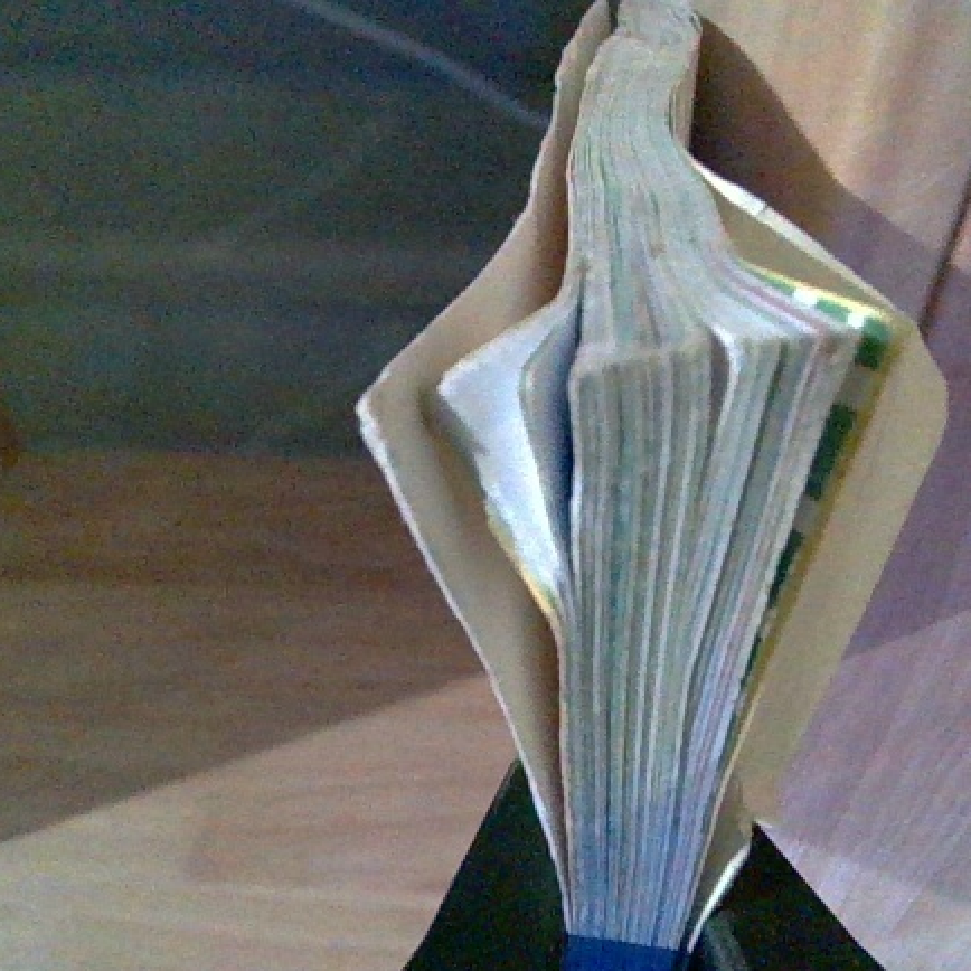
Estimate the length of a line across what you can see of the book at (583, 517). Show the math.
Actual size ≈ 4.5 cm
Edges: (363, 422), (849, 632)
Size in the image = √((849 - 363)² + (632 - 422)²) = 529 px
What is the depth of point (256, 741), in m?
0.35
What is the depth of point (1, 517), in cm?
43.0
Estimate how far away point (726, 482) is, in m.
0.06
